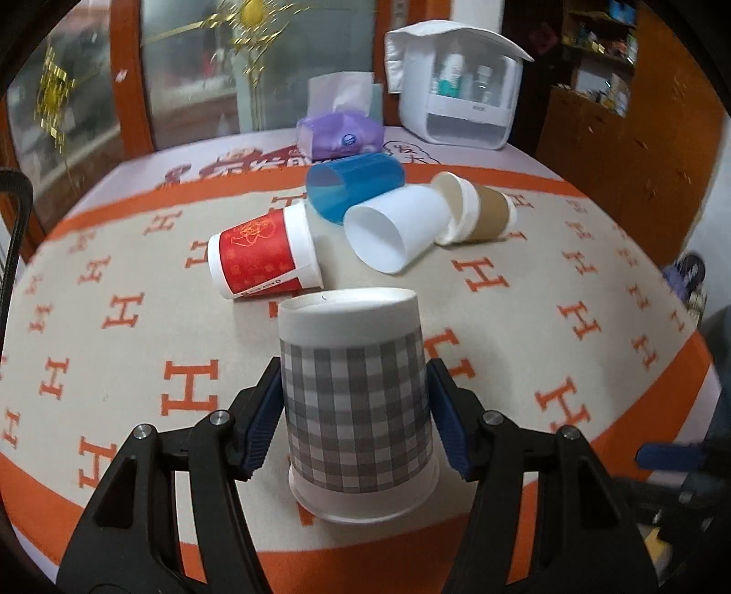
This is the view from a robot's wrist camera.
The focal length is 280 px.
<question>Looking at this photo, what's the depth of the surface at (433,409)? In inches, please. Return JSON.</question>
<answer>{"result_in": 4.1}</answer>
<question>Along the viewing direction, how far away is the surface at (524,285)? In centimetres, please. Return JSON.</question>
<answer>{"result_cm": 25.5}</answer>
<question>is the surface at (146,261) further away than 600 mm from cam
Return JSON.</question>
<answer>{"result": false}</answer>
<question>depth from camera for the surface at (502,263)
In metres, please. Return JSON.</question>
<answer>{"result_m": 0.278}</answer>
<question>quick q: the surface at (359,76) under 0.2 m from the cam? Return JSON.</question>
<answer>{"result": false}</answer>
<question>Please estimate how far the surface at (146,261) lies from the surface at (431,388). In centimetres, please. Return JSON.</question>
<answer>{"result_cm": 31.9}</answer>
